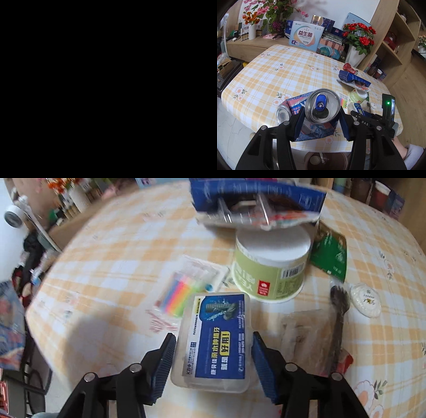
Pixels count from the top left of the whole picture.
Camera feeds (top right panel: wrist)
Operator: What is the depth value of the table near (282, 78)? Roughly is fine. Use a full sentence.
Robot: In camera coordinates, the table near (282, 78) has a depth of 0.31 metres.
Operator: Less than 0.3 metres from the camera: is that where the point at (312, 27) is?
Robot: no
